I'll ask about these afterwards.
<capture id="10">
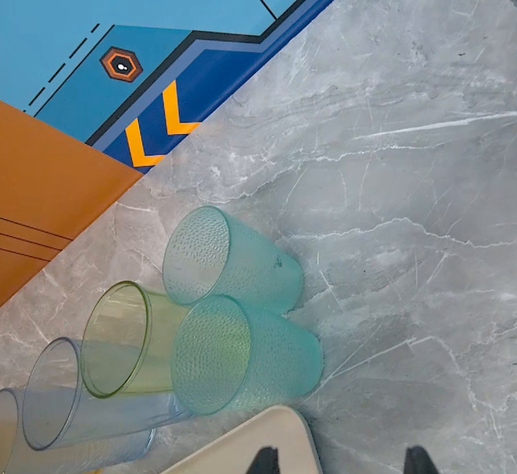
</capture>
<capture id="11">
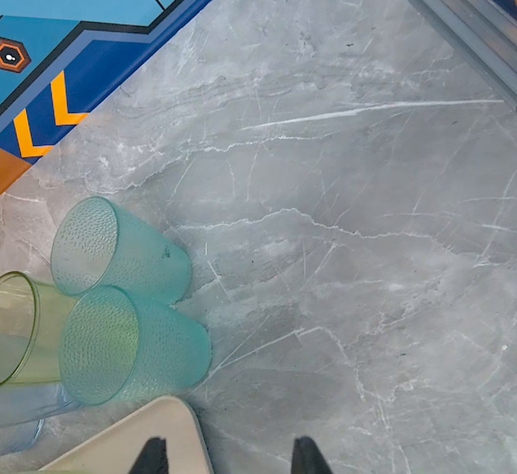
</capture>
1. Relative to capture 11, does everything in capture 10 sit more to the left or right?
Right.
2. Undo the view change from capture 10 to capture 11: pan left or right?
Left.
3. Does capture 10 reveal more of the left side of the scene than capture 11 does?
Yes.
